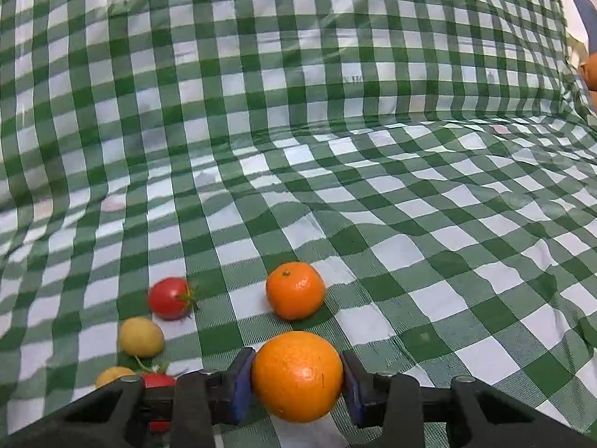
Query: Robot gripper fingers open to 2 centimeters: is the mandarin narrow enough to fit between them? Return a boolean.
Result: false
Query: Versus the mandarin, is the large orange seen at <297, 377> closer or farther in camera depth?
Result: closer
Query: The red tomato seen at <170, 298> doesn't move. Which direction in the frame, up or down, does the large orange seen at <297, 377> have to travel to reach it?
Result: up
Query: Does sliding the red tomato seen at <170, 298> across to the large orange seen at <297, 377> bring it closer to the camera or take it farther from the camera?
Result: closer
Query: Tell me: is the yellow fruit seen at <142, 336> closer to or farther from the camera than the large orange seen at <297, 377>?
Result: farther
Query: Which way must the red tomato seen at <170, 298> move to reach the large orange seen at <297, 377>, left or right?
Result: right
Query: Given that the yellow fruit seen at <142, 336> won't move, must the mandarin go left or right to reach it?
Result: left
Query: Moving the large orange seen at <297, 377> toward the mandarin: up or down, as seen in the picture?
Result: up
